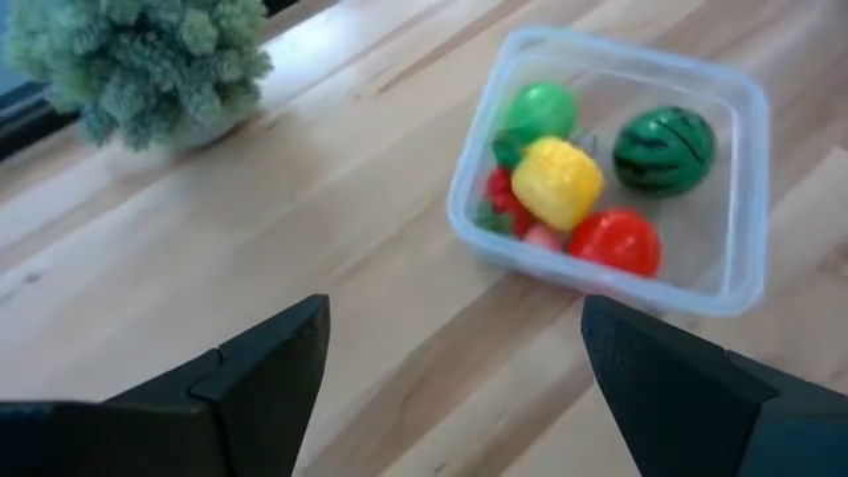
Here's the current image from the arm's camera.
Q1. To push the green fruit located at 542,109 toward the gripper, which side of it should your hand go on, right or left, as seen from the camera?
a. left b. right
A1. b.

Q2. Once the photo is flipped left to right, which side of the frame holds the red fruit located at 616,241, right or left?
a. right b. left
A2. b.

Q3. Would cropping away the right half of this picture keep the yellow fruit located at 557,183 in view?
a. yes b. no
A3. b.

Q4. With the camera turning leftward, would whatever is at the centre of the current view leave the shot earlier or later than the yellow fruit located at 557,183?
a. earlier b. later
A4. b.

Q5. Working up from the photo's lower edge, would the green fruit located at 542,109 be met sooner than the yellow fruit located at 557,183?
a. yes b. no
A5. b.

